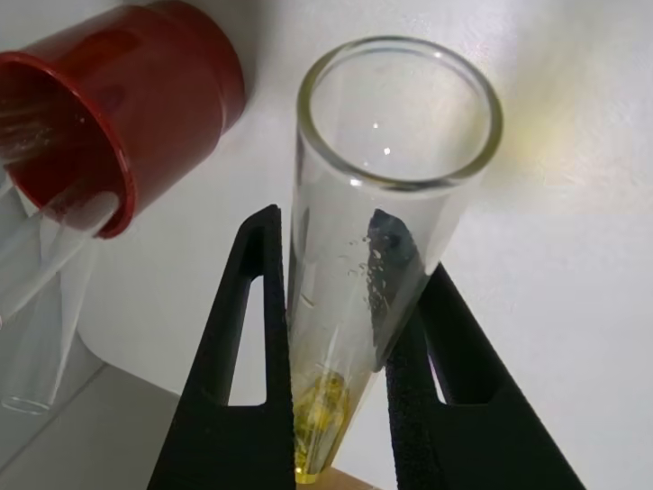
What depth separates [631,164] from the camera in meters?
0.22

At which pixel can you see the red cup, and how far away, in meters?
(133, 98), 0.209 meters

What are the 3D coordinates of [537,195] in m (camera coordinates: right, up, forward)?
(0.085, 0.020, 0.244)

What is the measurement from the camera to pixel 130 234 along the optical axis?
1.307 ft

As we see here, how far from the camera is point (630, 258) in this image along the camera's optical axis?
0.790ft

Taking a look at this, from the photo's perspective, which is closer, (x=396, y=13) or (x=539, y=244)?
(x=396, y=13)

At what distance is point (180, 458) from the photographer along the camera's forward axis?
0.240 feet

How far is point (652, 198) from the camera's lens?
8.79 inches

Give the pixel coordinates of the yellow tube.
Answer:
(381, 223)

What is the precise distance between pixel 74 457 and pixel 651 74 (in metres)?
0.58

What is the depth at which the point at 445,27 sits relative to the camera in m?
0.22

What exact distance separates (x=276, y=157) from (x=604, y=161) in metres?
0.15

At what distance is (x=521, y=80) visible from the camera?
21.9cm

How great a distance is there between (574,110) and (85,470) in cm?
57.9

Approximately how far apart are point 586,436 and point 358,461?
0.17 metres

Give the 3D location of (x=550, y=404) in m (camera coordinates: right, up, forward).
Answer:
(0.115, -0.082, 0.307)

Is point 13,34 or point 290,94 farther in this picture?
point 13,34

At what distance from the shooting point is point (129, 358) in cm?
51.3

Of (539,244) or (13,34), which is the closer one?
(539,244)
